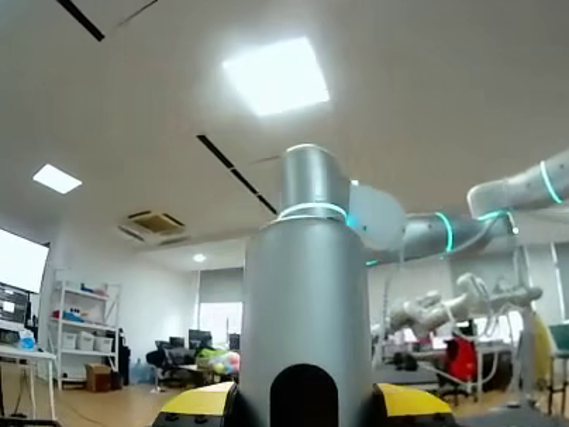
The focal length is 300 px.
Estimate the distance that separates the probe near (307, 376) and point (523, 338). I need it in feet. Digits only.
7.3

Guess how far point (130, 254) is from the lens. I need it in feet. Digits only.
16.0

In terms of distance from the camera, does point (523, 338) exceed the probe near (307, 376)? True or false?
True

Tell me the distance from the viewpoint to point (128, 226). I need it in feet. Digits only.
14.0

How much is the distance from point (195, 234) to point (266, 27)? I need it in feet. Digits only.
11.8

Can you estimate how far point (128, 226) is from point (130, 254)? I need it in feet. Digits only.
2.8

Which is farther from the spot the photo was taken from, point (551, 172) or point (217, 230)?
point (217, 230)

